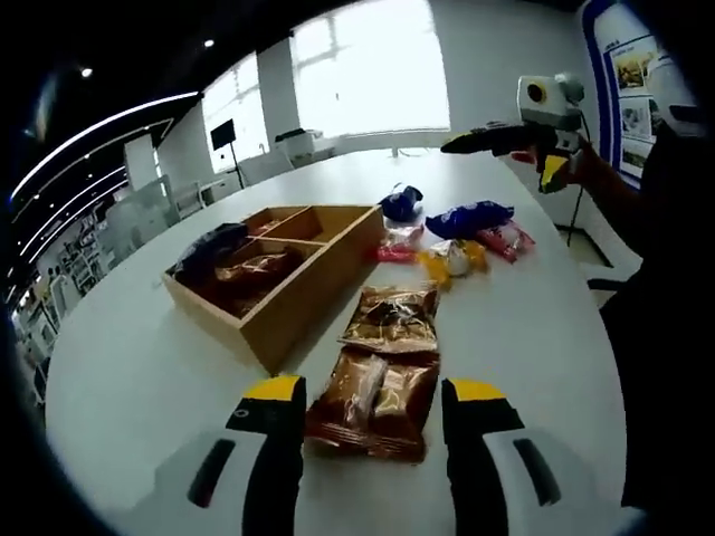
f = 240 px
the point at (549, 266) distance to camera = 7.8 inches
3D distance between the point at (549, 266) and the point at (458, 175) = 19.1 inches
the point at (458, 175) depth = 23.6 inches
